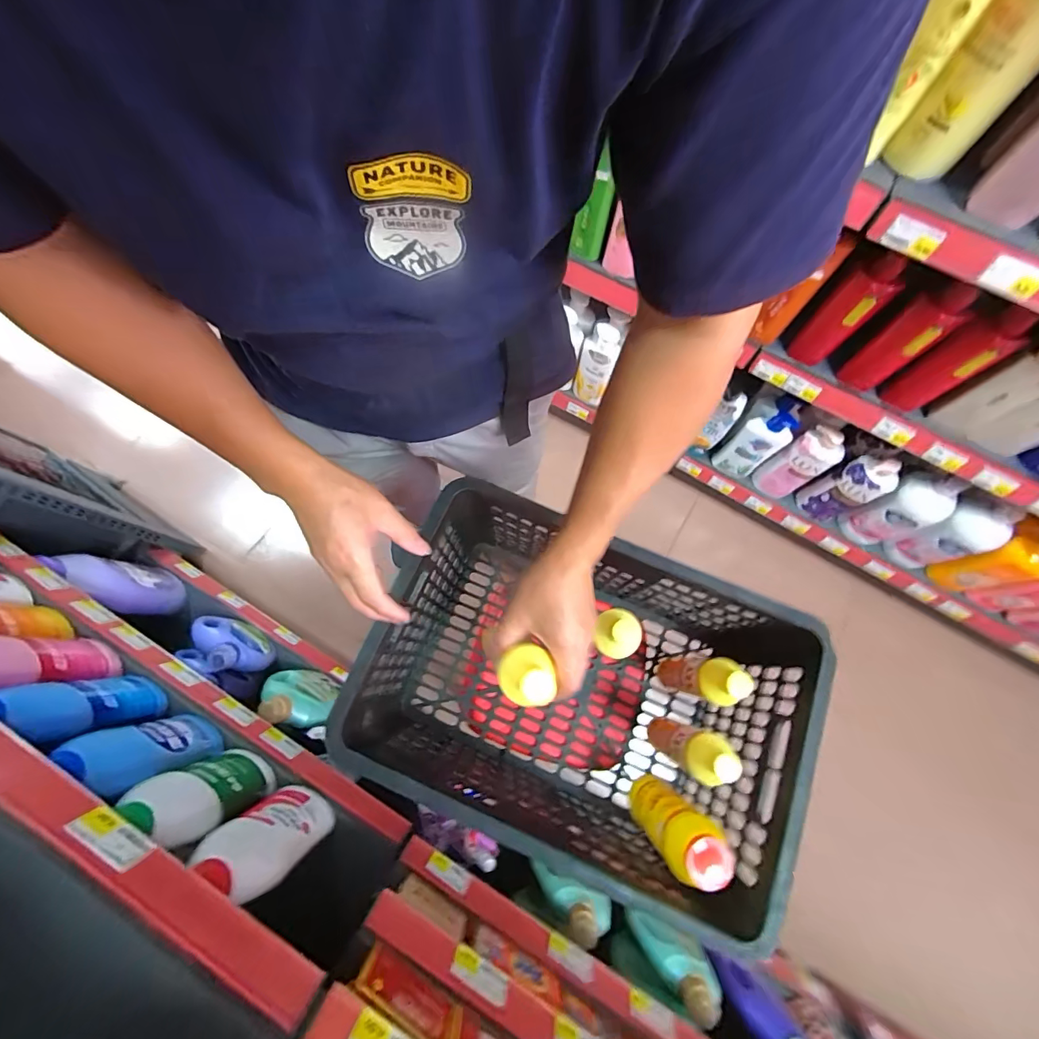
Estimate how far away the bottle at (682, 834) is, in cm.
56.2
